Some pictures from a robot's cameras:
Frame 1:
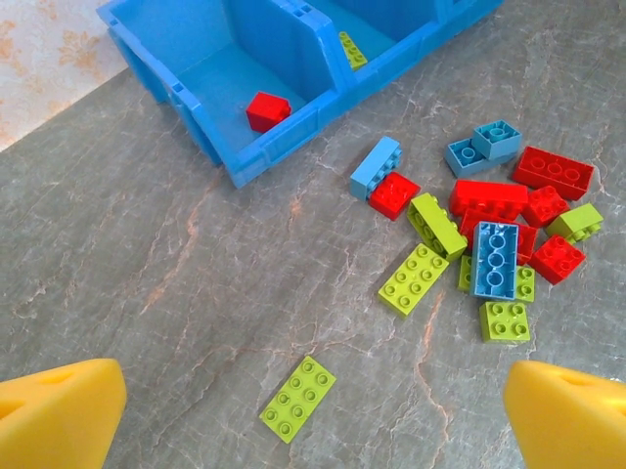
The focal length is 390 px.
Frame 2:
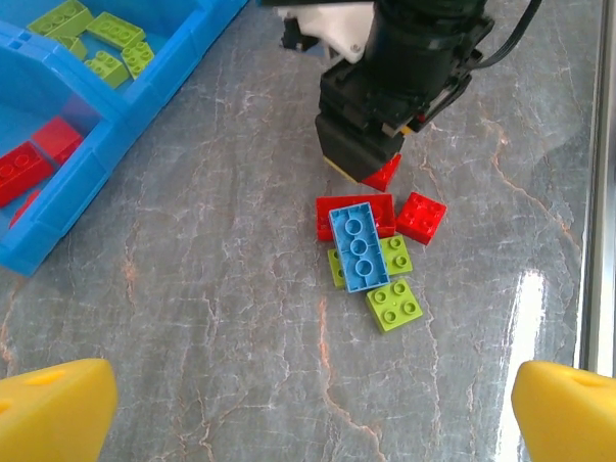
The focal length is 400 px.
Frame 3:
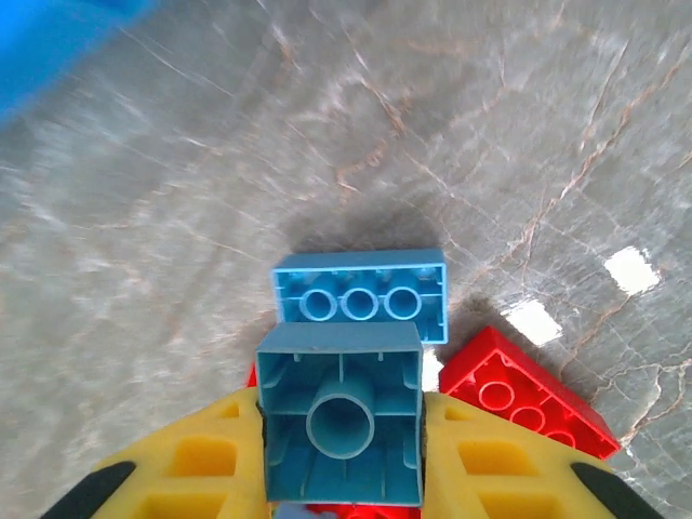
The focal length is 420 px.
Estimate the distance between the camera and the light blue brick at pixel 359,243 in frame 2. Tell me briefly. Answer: 12.3 inches.
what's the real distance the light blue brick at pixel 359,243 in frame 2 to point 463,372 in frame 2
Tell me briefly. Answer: I get 4.8 inches.
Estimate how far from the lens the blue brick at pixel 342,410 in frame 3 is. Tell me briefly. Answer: Around 3.6 inches.
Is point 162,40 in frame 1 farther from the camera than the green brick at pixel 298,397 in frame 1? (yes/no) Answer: Yes
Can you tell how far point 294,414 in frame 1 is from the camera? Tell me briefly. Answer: 12.2 inches from the camera.
